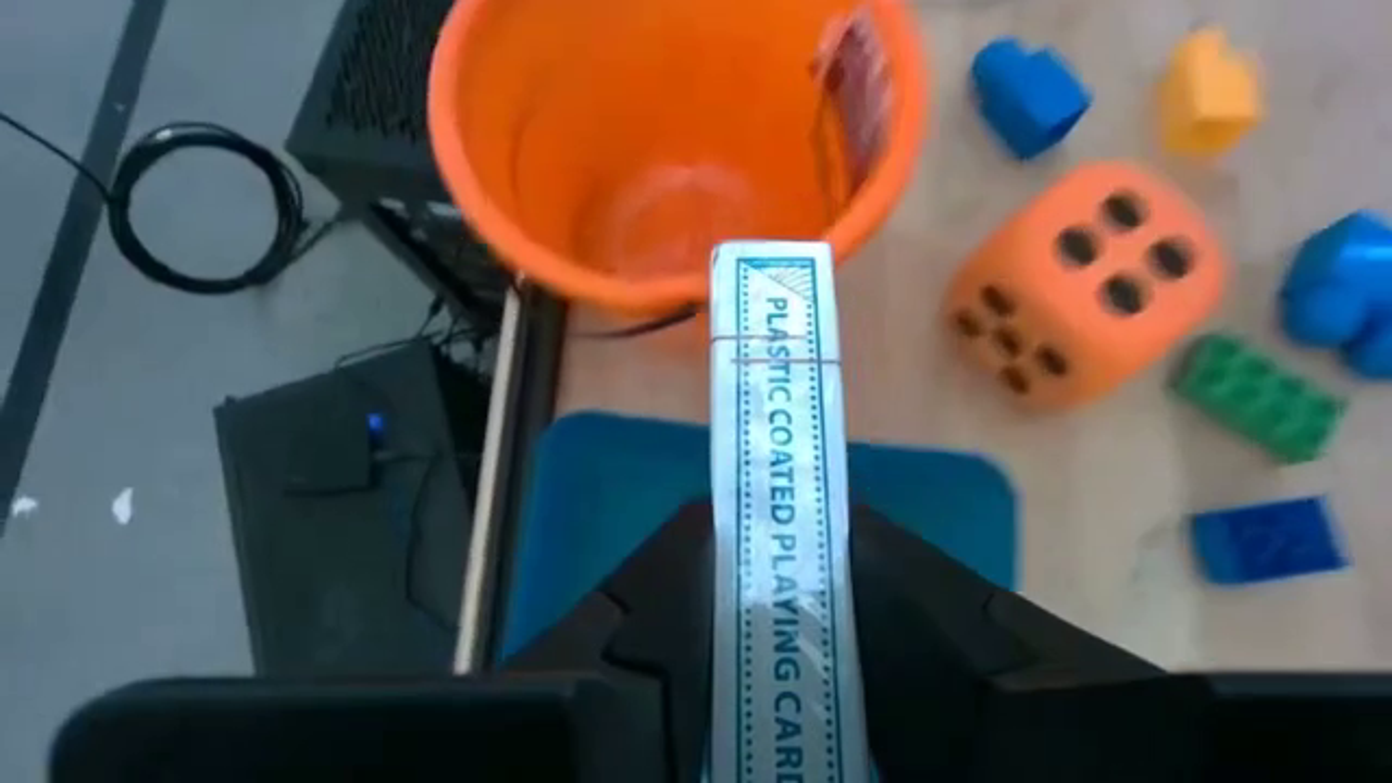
1. Could a parallel gripper set to 7 cm close around the green brick @ [1269, 403]? Write 1 for yes and 0 for no.
1
2. check: width of the blue brick @ [1264, 542] < 6 cm? Write 1 for yes and 0 for no.
1
3. Estimate the real-world distance between the orange die @ [1095, 279] and the green brick @ [1269, 403]. Measure in centimeters. No need to be exact.
13
